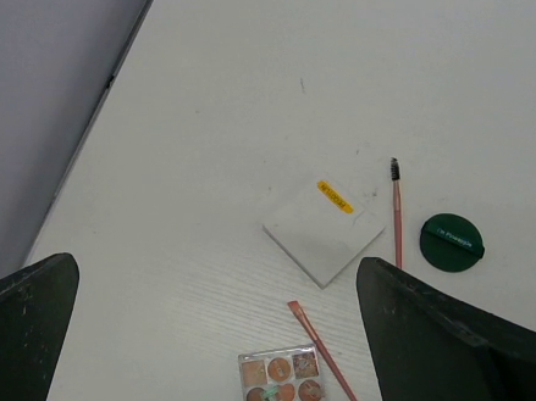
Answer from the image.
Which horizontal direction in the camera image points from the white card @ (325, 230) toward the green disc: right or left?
Right.

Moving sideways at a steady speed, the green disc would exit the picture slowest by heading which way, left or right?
Left.

